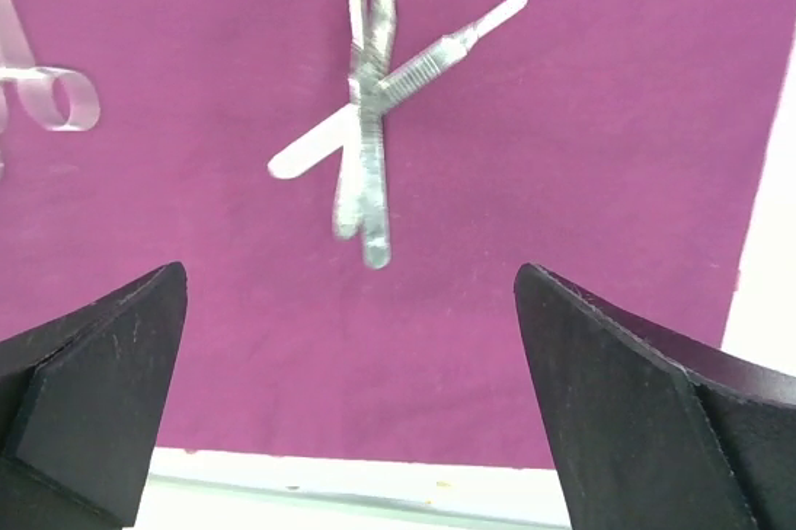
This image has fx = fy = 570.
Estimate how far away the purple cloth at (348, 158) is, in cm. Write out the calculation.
Real span ≈ 34.7 cm
Endpoints: (6, 158), (761, 158)
Span in the image = 761 - 6 = 755 px
Distance from the camera = focal length × real span / span in the image = 570 × 34.7 / 755 = 26.2 cm
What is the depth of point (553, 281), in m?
0.126
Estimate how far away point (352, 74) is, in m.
0.247
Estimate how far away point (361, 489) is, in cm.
33.6
